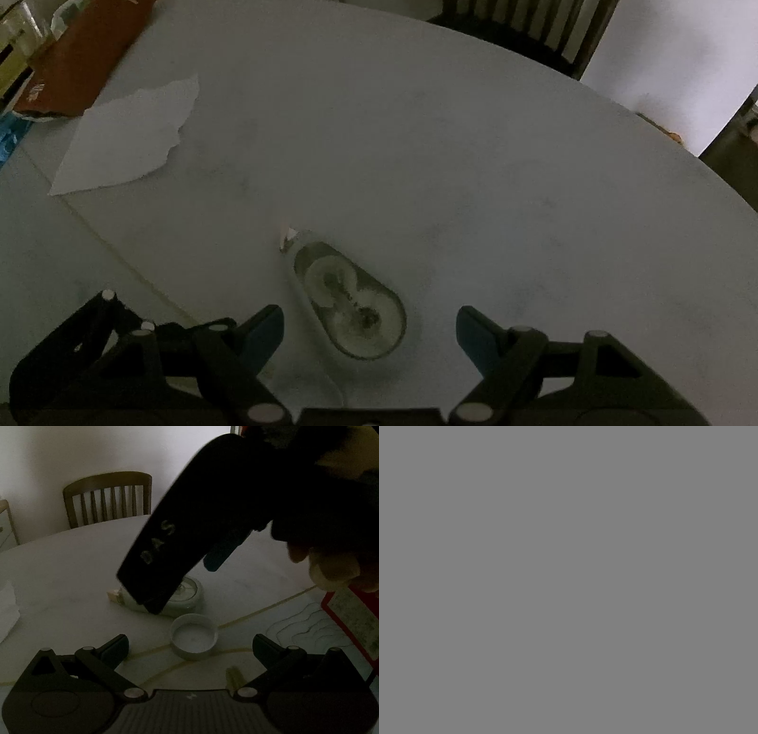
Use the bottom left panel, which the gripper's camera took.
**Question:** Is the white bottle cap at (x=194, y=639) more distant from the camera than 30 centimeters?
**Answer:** No

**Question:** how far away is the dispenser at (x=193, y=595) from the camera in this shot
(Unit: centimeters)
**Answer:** That's 18.4 centimeters.

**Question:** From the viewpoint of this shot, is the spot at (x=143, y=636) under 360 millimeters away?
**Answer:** Yes

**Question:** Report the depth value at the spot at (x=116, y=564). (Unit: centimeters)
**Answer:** About 23.7 centimeters from the camera.

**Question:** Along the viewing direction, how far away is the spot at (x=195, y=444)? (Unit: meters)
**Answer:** The spot at (x=195, y=444) sits about 0.897 meters away.

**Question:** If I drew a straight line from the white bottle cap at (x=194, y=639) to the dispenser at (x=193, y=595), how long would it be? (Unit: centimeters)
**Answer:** Somewhere around 4.8 centimeters.

